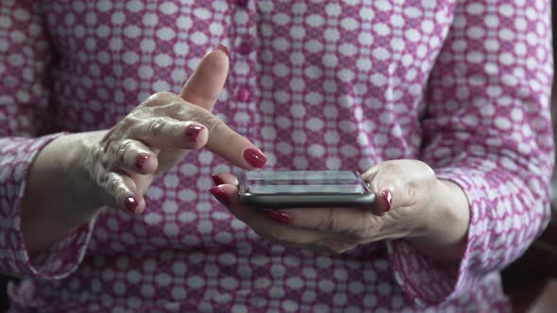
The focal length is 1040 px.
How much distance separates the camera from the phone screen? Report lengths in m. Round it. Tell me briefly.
The phone screen is at a depth of 0.57 meters.

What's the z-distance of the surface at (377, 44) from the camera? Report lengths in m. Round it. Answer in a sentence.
The surface at (377, 44) has a depth from the camera of 0.68 meters.

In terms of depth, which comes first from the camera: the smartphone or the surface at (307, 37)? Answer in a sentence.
In this photo, of the smartphone and the surface at (307, 37), the one closer to the camera is the smartphone.

